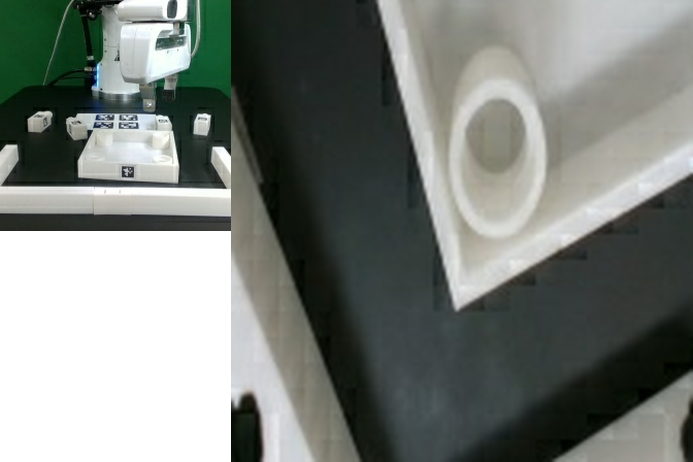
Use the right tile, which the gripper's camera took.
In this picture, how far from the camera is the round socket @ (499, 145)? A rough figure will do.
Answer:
20cm, roughly.
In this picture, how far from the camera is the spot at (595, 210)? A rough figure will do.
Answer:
18cm, roughly.
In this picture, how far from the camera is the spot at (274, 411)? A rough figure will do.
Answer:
20cm, roughly.
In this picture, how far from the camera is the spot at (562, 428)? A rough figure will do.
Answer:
23cm, roughly.
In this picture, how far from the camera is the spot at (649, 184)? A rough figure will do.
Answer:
18cm, roughly.
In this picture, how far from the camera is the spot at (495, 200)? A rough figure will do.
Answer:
19cm, roughly.
